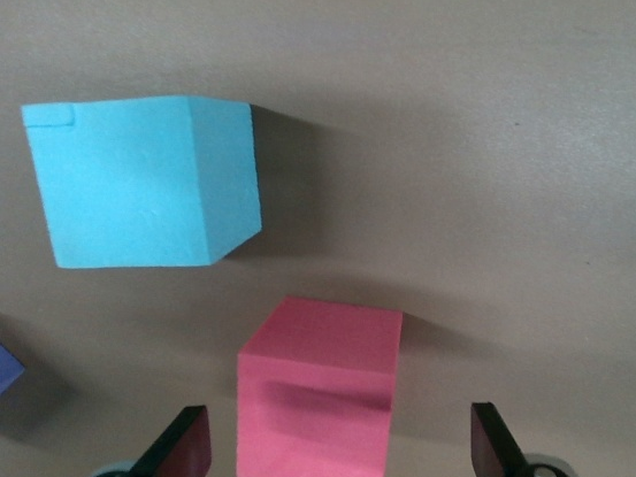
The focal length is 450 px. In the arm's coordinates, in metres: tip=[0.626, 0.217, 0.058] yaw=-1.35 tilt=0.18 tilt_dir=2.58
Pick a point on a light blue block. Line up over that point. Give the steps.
Light blue block: at (144, 183)
Going straight down, the gripper lands at: (342, 405)
Error right in the picture ≈ -0.069 m
Error up in the picture ≈ 0.082 m
Picture right, in the arm's axes = (cos(yaw), sin(yaw)) = (cos(-1.35), sin(-1.35)) = (0.219, -0.976)
Picture up, in the arm's axes = (-sin(yaw), cos(yaw)) = (0.976, 0.219)
Move = error right * picture right + error up * picture up = -0.069 * (0.219, -0.976) + 0.082 * (0.976, 0.219) = (0.065, 0.085) m
Target = tip + move = (0.626, 0.217) + (0.065, 0.085) = (0.691, 0.302) m
Length of the move = sqrt(0.065^2 + 0.085^2) = 0.107 m
Lined up before moving (within 0.02 m)? 0.107 >= 0.02, so no
